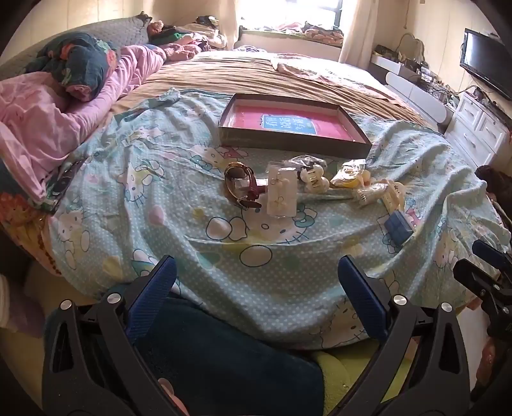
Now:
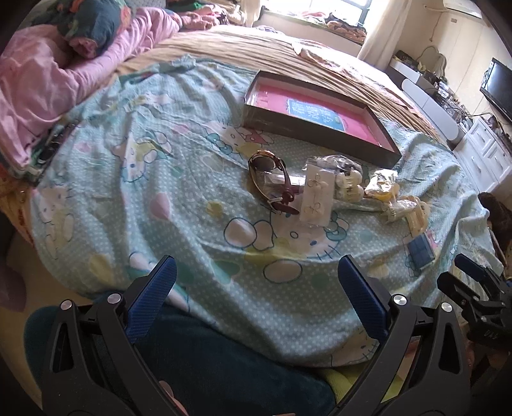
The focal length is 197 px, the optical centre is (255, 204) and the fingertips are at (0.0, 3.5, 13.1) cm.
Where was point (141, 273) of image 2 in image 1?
[142, 264]
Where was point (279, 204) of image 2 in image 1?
[245, 201]
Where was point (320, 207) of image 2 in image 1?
[284, 200]
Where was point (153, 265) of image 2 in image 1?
[153, 262]
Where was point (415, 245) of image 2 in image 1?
[391, 223]
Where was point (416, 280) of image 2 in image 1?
[396, 255]
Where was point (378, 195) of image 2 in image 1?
[344, 183]
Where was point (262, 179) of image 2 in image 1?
[234, 184]
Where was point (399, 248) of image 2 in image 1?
[373, 228]
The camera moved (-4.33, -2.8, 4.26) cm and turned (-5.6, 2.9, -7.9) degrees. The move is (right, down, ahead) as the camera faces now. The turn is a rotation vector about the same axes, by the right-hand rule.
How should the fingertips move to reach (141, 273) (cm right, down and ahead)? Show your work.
Same point in image 1: (142, 264)
Lens distortion: large, but it mostly cancels out here
Corrected for the turn = (142, 264) rotated by (5.6, -2.9, 7.9) degrees = (125, 228)
Shift in y = 228 − 273 = -45 px
Pixels from centre = 228 − 204 = 24 px
Depth = (focal length × move down − pixels from centre × move ahead) / shift = (197 × (-2.8) − 24 × 4.26) / (-45) = (-551.6 − 102.24) / (-45) = -653.84 / (-45) = 14.5 cm
Right of the camera ≈ -10.1 cm
Down from the camera ≈ 6.1 cm
Offset = (right, down, depth) − fingertips = (-10.1, 6.1, 14.5) − (0.0, 3.5, 13.1) = (-10.1, 2.6, 1.4) cm
Between the fingers? no
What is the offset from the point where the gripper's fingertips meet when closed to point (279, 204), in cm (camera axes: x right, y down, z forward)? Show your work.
Same point in image 1: (245, 201)
Lens distortion: small
Corrected for the turn = (245, 201) rotated by (5.6, -2.9, 7.9) degrees = (237, 180)
Shift in x = 237 − 279 = -42 px
Pixels from centre = 237 − 255 = -18 px
Depth = (focal length × move right − pixels from centre × move ahead) / shift = (197 × (-4.33) − (-18) × 4.26) / (-42) = (-853.01 − (-76.68)) / (-42) = -776.33 / (-42) = 18.5 cm
Right of the camera = (x − centre x) × depth / focal length = (279 − 255) × 18.5 / 197 = 2.3 cm
Down from the camera = (y − centre y) × depth / focal length = (204 − 204) × 18.5 / 197 = 0.0 cm
Offset = (right, down, depth) − fingertips = (2.3, 0.0, 18.5) − (0.0, 3.5, 13.1) = (2.3, -3.5, 5.4) cm
Between the fingers? no
